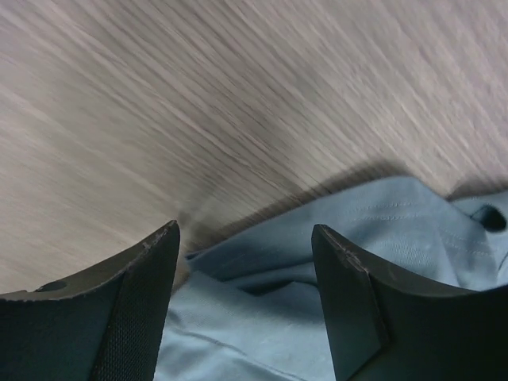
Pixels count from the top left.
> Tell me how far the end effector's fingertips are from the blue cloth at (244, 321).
49 mm from the fingertips.
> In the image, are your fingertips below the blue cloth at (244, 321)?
No.
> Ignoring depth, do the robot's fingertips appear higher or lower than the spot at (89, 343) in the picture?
The robot's fingertips are higher in the picture.
